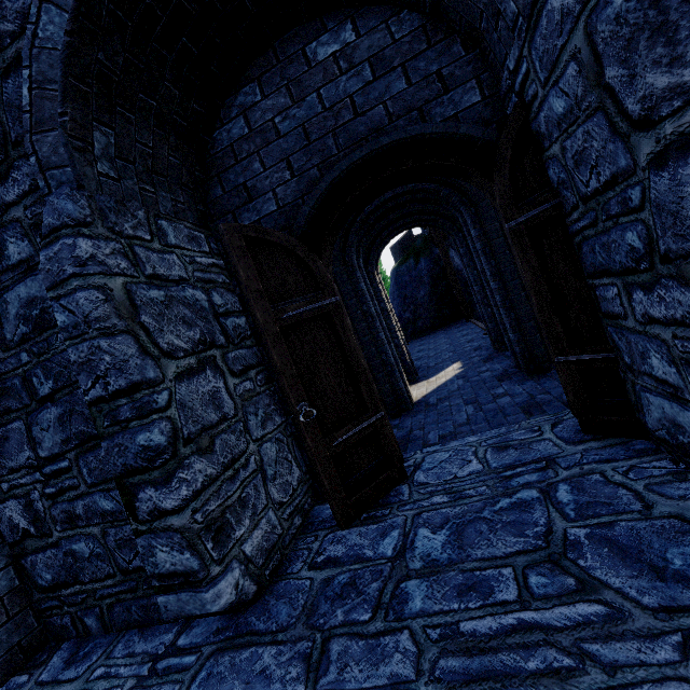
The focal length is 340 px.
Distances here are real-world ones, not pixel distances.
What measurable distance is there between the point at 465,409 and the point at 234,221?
11.6 ft

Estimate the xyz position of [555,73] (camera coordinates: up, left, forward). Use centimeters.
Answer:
(148, -115, 188)

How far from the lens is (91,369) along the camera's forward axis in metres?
2.08

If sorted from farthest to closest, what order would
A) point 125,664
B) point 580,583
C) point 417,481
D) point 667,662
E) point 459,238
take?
point 459,238, point 417,481, point 125,664, point 580,583, point 667,662

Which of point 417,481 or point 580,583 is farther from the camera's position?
point 417,481

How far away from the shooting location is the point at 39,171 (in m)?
2.20

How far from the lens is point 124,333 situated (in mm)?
2119

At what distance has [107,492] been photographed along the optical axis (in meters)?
2.50

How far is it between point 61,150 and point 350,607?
10.7 ft

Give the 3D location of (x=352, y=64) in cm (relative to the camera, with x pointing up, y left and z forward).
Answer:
(238, -6, 292)

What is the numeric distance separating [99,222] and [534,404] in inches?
168

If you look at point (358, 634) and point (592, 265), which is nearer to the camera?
point (358, 634)

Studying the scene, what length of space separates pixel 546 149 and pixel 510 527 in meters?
2.47

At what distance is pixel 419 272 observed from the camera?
52.6 ft

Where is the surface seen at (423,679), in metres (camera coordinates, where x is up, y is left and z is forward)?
(-1.44, -0.34, 1.49)

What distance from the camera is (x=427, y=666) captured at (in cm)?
153

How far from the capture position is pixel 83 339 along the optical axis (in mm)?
2068

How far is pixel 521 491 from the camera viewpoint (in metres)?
2.46

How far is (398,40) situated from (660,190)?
2445 mm

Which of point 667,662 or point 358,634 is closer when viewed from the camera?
point 667,662

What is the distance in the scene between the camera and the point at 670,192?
1429mm

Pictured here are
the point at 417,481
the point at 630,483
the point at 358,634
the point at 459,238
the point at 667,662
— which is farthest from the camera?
the point at 459,238

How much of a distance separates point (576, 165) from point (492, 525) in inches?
89.3
